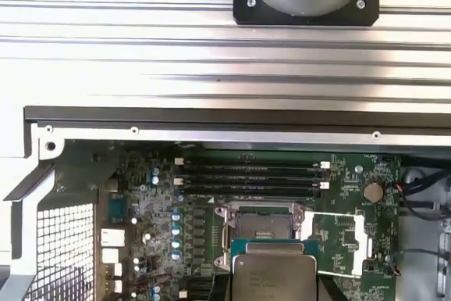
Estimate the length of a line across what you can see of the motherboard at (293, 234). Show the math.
Physical span ~ 28.4 cm
Endpoints: (126, 228), (396, 238)
Span in the image = sqrt((396 - 126)**2 + (238 - 228)**2) = 270 px
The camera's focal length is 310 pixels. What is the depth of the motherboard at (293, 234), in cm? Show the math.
Depth = focal length * physical span / span in the image = 310 * 28.4 / 270 = 32.6 cm
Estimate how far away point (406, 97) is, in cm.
17.7
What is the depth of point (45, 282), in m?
0.222
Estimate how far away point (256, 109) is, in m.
0.175
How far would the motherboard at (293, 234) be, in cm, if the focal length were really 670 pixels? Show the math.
Depth = focal length * physical span / span in the image = 670 * 28.4 / 270 = 70.5 cm
